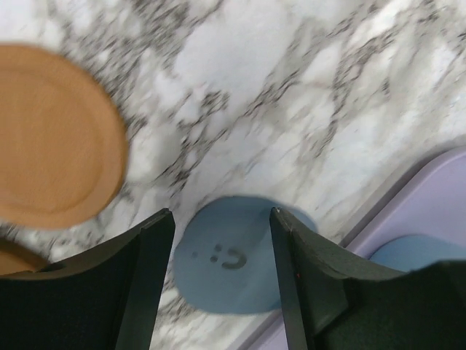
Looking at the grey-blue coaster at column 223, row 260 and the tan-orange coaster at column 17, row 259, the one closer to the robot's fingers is the grey-blue coaster.
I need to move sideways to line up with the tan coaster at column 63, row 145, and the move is 76mm to the left.
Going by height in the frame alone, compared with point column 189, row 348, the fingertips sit higher.
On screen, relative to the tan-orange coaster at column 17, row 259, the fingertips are higher.
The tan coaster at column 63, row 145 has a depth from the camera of 137mm.
